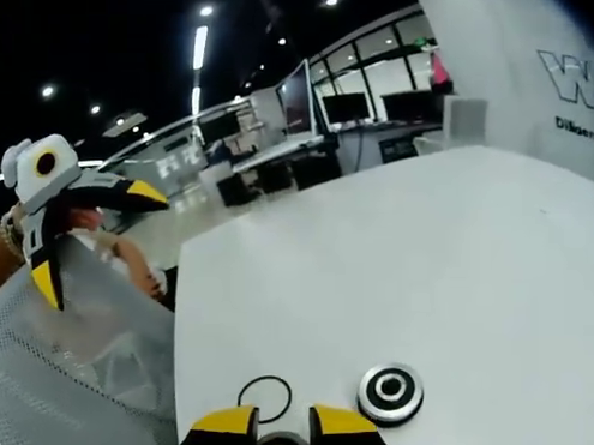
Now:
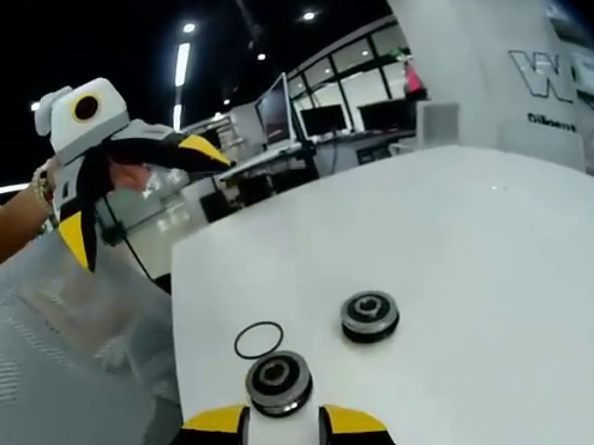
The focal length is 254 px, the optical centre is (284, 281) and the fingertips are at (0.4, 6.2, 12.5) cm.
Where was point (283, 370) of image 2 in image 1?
out of view
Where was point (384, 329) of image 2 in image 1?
[407, 415]
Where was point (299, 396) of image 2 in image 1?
out of view
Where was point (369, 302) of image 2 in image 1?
[391, 383]
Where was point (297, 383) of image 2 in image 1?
out of view
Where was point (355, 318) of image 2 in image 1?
[375, 401]
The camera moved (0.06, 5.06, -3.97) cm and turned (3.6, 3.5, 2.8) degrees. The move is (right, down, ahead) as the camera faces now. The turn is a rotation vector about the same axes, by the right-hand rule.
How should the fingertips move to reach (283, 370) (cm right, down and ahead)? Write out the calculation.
In image 1: out of view, so can't triangulate
Depth by eye ≈ 15.0 cm
Right of the camera ≈ 0.0 cm
Down from the camera ≈ 5.5 cm
Offset = (right, down, depth) − fingertips = (0.0, 5.5, 15.0) − (0.4, 6.2, 12.5) = (-0.4, -0.7, 2.5) cm
If I closed now, would that point be between the fingertips? no
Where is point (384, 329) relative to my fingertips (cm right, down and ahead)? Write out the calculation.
In image 1: (407, 415)
Lens distortion: too large to triangulate
Depth by eye ≈ 15.9 cm
Right of the camera ≈ 6.7 cm
Down from the camera ≈ 3.2 cm
Offset = (right, down, depth) − fingertips = (6.7, 3.2, 15.9) − (0.4, 6.2, 12.5) = (6.3, -3.0, 3.4) cm
If I closed now, would that point be between the fingertips? no
